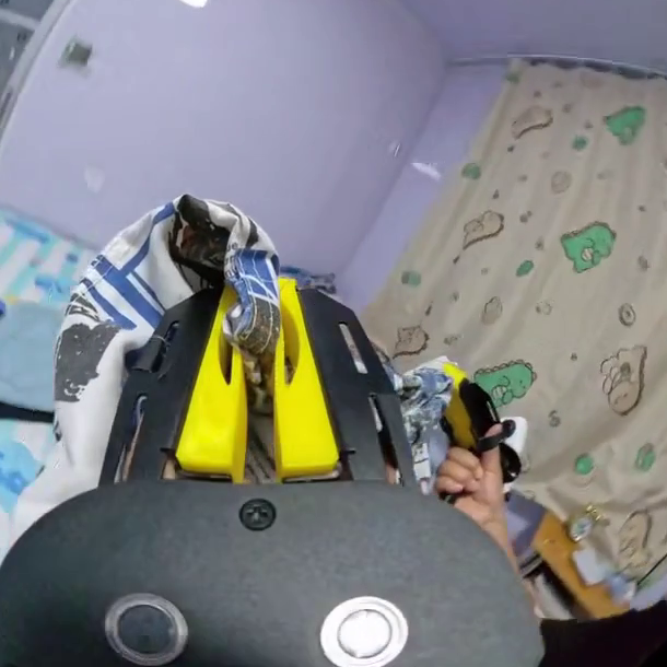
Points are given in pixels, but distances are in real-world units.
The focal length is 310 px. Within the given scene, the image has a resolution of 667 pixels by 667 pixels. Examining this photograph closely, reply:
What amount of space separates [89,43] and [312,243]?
66.99 inches

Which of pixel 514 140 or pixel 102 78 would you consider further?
pixel 514 140

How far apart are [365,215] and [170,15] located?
1679 mm

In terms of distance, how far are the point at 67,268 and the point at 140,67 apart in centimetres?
102.2

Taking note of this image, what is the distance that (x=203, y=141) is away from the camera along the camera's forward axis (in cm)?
124.0

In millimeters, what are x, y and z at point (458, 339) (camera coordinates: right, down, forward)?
(588, 41, 1422)

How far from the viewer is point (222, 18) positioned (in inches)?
36.22

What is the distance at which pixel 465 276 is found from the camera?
1.476 metres

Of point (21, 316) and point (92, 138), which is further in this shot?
point (92, 138)

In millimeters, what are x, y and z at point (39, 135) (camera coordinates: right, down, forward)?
(-1327, -881, 774)

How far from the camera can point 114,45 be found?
2.433 feet

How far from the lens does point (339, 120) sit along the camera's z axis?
155.2cm

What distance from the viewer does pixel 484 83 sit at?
5.082ft

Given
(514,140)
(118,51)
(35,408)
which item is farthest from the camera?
(514,140)

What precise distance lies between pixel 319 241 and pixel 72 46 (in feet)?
5.890

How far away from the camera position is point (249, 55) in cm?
110.3

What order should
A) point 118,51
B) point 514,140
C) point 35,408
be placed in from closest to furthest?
point 35,408
point 118,51
point 514,140

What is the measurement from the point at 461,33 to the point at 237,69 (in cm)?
158.8

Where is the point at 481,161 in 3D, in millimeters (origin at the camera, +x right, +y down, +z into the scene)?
(891, -914, 1501)

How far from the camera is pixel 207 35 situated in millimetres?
942

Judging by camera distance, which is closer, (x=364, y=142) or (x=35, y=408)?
(x=35, y=408)

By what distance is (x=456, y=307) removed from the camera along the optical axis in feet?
4.834

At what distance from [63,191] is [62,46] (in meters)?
0.749
